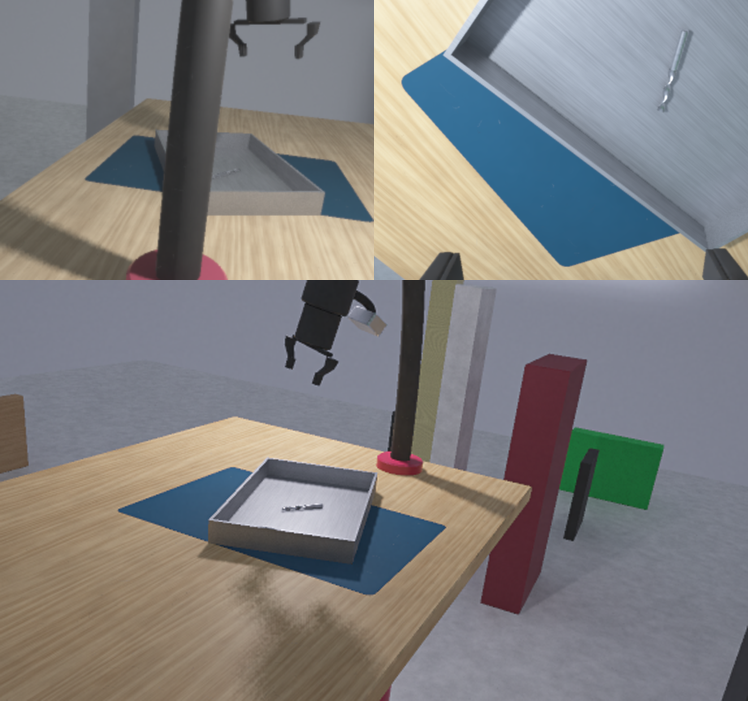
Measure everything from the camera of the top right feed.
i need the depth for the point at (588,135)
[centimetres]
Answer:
approximately 31.8cm
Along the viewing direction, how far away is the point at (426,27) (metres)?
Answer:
approximately 0.288m
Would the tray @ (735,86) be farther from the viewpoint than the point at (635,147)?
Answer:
no
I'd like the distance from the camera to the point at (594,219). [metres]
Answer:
approximately 0.378m
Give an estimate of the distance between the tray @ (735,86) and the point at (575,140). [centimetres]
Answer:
approximately 13.3cm
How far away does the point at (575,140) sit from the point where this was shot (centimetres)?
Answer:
approximately 30.0cm
